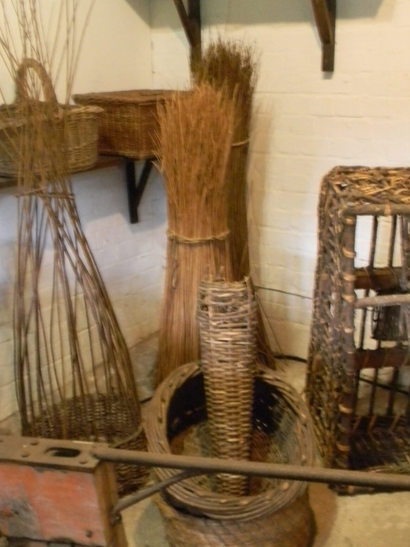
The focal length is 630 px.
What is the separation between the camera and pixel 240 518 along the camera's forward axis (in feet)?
5.02

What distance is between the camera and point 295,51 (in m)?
2.38

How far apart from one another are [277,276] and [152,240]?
0.61 m

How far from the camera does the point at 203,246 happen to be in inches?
80.5

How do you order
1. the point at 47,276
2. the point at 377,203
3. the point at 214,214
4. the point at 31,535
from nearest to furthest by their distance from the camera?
the point at 31,535
the point at 377,203
the point at 214,214
the point at 47,276

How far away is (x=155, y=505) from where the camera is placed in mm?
1884

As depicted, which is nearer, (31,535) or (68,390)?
(31,535)

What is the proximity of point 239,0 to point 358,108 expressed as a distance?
0.65 m

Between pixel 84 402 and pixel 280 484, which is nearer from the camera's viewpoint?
pixel 280 484

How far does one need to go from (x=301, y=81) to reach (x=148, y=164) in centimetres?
71

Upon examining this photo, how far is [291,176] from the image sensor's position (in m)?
2.54

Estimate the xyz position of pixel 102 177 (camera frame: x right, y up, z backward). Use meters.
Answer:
(-0.42, 0.39, -2.58)

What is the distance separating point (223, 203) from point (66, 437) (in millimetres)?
889

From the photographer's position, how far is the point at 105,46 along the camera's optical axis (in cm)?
248

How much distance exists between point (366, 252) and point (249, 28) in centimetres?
100

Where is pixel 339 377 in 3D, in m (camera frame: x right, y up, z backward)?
(0.41, -0.31, -1.88)

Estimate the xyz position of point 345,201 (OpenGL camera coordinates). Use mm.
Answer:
(383, 195, -1700)

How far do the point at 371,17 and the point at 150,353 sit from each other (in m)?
1.64

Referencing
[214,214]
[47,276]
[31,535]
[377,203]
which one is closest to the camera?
[31,535]

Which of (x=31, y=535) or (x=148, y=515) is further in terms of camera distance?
(x=148, y=515)

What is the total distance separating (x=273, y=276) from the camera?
8.94ft

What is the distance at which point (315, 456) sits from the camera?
1827 millimetres

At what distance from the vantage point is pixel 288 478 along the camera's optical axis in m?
1.23
